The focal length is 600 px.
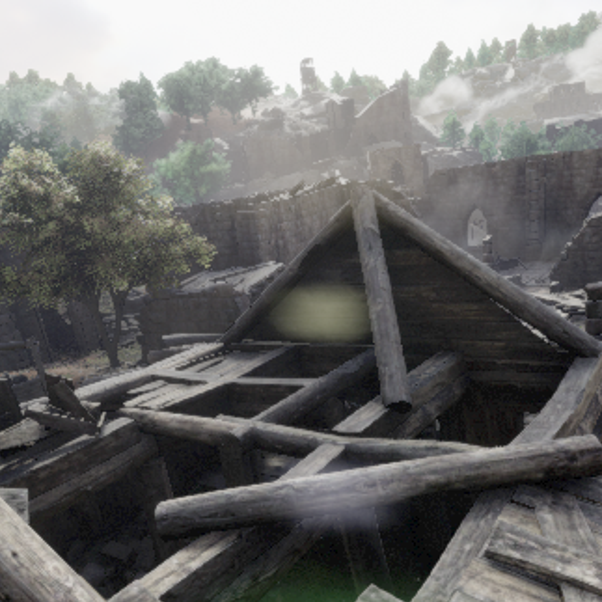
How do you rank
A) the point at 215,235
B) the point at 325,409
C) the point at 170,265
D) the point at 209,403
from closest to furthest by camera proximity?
the point at 325,409
the point at 209,403
the point at 170,265
the point at 215,235

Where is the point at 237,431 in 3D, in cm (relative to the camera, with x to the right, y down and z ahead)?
(-95, 200, 884)

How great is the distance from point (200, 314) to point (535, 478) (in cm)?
1604

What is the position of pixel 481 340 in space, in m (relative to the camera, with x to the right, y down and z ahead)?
(3.45, 0.79, 11.20)

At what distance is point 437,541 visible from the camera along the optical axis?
34.3 ft

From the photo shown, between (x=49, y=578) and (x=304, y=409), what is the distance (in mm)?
6647

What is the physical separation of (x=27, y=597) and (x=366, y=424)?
18.8 feet

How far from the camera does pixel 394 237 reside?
39.1 feet

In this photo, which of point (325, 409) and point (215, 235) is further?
point (215, 235)

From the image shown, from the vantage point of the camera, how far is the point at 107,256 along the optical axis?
64.5ft

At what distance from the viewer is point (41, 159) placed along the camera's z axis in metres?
19.6

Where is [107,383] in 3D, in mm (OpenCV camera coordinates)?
(-4053, 1790, 12623)

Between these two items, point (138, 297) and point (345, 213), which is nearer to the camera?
point (345, 213)

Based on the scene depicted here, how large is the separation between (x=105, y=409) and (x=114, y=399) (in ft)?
5.99

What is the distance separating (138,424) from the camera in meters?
10.2

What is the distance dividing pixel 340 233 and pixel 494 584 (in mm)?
8595

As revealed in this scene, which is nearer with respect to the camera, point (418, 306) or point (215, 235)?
point (418, 306)

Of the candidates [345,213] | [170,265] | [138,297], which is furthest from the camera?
[138,297]

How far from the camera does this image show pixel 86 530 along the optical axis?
39.8ft

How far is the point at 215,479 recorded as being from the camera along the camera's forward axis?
14.0m

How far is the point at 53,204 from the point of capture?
18869mm

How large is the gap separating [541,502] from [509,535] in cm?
89

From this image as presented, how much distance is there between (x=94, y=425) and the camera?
946cm
